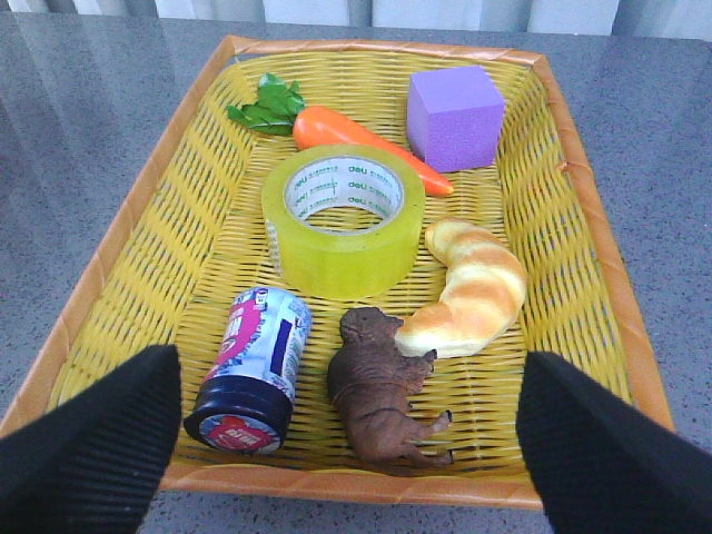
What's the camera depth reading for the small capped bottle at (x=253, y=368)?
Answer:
11 in
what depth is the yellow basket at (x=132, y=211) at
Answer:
13 in
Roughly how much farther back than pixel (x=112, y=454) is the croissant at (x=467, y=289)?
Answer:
9 in
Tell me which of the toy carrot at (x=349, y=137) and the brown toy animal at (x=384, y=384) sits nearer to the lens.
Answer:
the brown toy animal
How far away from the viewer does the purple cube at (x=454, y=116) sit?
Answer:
16 in
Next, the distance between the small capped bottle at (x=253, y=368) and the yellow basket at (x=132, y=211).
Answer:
5 in
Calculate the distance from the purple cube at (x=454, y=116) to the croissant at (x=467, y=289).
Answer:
6 in
